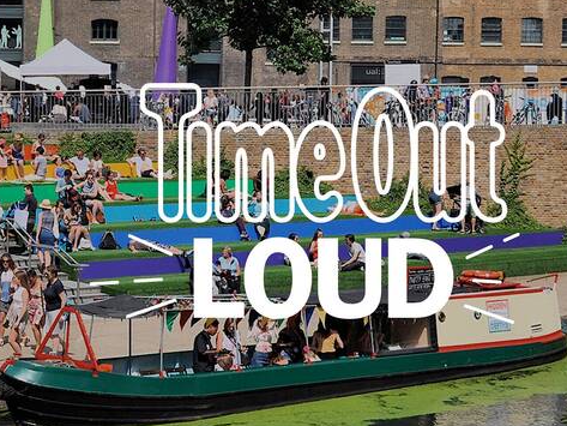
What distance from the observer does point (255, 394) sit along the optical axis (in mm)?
22150

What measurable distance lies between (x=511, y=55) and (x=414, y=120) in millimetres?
20404

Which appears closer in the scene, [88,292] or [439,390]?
[439,390]

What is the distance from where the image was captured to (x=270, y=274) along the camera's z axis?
1203 inches

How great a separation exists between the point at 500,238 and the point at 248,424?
17.6 m

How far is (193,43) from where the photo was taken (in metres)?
43.0

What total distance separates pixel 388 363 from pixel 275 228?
11.7 m

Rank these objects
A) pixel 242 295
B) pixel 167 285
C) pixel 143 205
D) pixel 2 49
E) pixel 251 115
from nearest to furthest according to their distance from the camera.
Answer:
pixel 242 295, pixel 167 285, pixel 143 205, pixel 251 115, pixel 2 49

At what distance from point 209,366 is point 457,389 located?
483cm

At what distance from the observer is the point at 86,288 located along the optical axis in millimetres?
28738

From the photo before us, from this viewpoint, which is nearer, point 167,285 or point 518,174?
point 167,285

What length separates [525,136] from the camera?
132ft

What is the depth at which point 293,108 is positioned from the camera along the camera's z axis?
41.5 meters

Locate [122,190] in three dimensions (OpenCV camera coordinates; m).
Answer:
(-4.21, -0.60, 37.06)

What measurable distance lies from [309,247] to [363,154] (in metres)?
8.77

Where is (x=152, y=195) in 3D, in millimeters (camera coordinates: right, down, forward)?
(-3476, -479, 37635)

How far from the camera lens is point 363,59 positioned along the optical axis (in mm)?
60103

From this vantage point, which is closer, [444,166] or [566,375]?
[566,375]

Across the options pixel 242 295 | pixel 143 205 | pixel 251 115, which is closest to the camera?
pixel 242 295

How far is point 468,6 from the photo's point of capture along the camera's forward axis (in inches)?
2349

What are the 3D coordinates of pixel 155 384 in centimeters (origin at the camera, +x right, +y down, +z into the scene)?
(-192, 257, 2120)

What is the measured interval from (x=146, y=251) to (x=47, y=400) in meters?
11.2

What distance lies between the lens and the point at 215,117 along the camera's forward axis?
4164 centimetres
